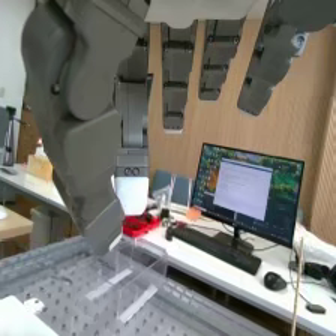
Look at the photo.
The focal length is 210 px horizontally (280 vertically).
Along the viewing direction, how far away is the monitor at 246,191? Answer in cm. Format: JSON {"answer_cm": 109}
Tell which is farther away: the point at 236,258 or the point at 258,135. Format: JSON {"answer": "point at 258,135"}
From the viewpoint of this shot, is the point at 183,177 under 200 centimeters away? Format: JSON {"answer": false}
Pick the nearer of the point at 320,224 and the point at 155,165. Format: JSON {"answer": "point at 320,224"}
